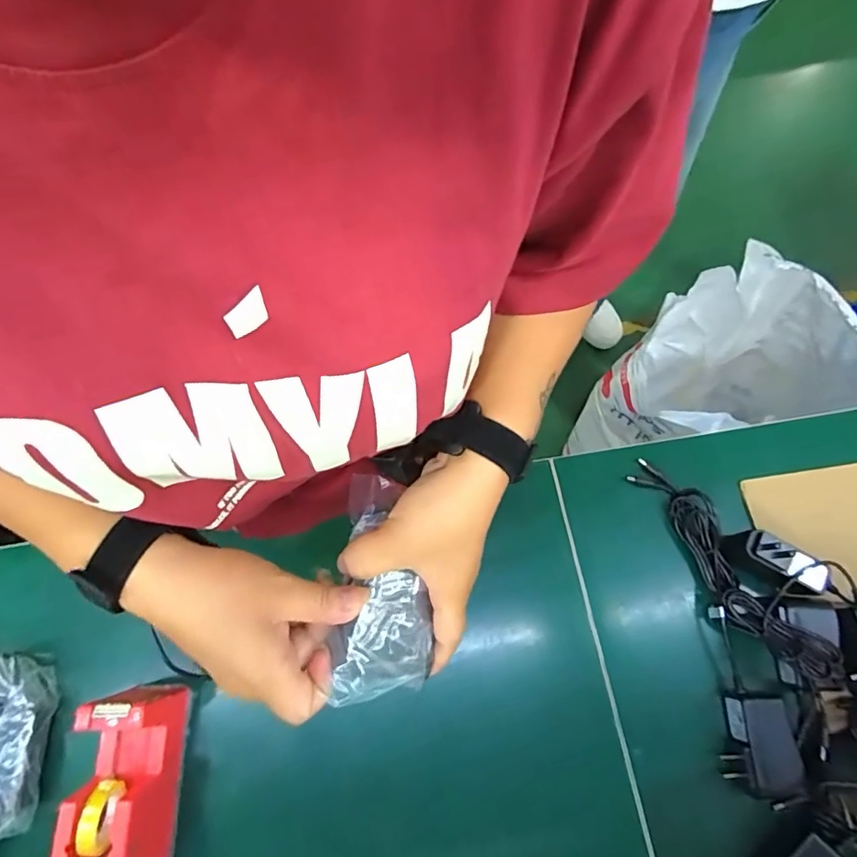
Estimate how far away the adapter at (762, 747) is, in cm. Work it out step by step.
Edges: (762, 693), (762, 798)
True size ≈ 8.4 cm
Size in the image = 798 - 693 = 105 px
Focal length ≈ 530 px
Depth = focal length × true size / size in the image = 530 × 8.4 / 105 = 42.4 cm
